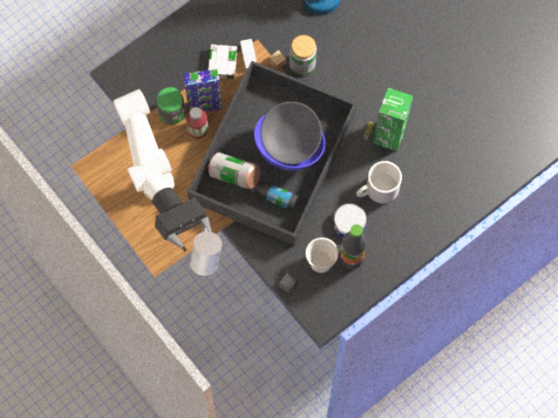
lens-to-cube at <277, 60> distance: 413 centimetres
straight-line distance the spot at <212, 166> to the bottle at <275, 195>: 18 centimetres
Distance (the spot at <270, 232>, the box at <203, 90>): 40 centimetres
